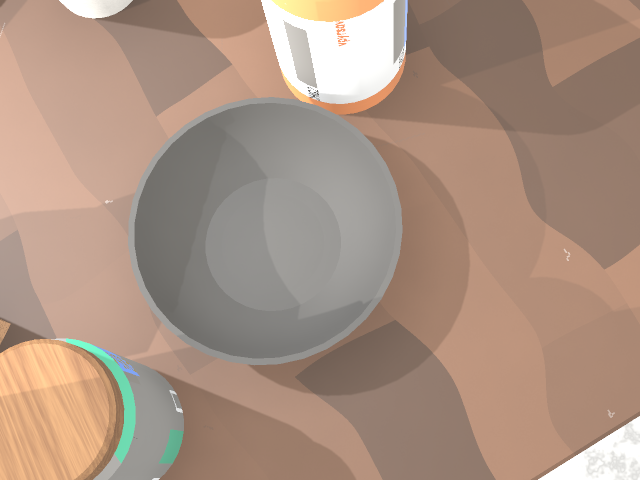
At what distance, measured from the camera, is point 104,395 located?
1.133 ft

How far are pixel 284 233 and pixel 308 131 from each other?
0.053 meters

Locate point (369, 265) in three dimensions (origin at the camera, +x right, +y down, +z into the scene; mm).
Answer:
(24, 12, 445)

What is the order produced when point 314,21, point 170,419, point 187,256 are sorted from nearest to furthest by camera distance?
1. point 314,21
2. point 170,419
3. point 187,256

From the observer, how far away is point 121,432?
35.4 cm

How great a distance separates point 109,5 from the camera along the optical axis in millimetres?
497

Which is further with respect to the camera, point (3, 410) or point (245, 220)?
point (245, 220)

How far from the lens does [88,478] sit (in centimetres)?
34.4

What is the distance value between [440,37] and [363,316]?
0.542 ft

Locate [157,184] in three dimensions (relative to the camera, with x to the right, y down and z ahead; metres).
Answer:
(-0.079, -0.027, 0.451)

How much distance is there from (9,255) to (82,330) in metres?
0.057

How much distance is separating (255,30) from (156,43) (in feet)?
0.179

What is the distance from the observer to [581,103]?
47.7 cm

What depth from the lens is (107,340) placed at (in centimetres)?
46.6

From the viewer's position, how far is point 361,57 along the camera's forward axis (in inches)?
16.59

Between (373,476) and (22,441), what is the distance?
0.563ft

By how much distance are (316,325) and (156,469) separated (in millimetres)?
99

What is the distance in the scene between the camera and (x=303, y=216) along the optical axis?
18.48 inches

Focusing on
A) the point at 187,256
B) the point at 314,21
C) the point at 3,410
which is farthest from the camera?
the point at 187,256

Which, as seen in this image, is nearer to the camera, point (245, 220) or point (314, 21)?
point (314, 21)

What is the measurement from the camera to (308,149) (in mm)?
465

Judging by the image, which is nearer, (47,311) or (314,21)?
(314,21)

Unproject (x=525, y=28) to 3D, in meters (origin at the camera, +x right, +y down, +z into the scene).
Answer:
(0.109, -0.112, 0.489)
